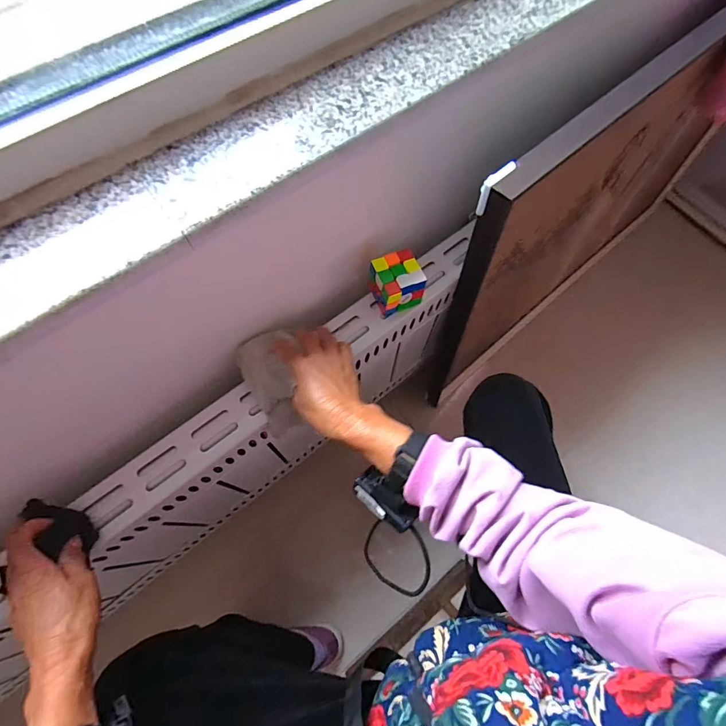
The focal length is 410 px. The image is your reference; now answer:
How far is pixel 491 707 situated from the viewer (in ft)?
0.70

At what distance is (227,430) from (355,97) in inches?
14.87

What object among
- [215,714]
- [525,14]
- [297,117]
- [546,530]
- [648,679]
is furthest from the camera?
[215,714]

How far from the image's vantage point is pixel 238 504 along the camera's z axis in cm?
72.0

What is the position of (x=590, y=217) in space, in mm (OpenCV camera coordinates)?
(449, -288, 813)

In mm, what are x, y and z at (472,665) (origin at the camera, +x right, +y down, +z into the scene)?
(70, 195, 266)

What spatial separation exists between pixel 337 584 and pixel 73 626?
0.72 m

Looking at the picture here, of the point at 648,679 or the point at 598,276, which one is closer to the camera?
the point at 648,679

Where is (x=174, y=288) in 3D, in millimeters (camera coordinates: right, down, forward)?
(-196, -78, 428)

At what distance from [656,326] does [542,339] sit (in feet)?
1.05

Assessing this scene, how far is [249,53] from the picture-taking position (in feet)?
1.19

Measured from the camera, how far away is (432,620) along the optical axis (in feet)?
2.64

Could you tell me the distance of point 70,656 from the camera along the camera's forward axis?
337mm

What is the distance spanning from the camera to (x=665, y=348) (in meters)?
1.26

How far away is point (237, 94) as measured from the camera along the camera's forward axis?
0.38 m

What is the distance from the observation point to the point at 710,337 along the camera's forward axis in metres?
1.21

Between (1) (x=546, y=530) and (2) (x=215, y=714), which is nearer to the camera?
(1) (x=546, y=530)

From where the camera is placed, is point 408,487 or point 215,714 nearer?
point 408,487

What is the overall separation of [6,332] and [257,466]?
17.94 inches

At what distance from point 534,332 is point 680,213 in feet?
1.64

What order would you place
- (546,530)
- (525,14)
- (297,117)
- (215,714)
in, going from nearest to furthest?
(546,530), (297,117), (525,14), (215,714)

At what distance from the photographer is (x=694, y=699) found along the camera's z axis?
0.17 metres

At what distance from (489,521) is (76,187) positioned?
1.433ft
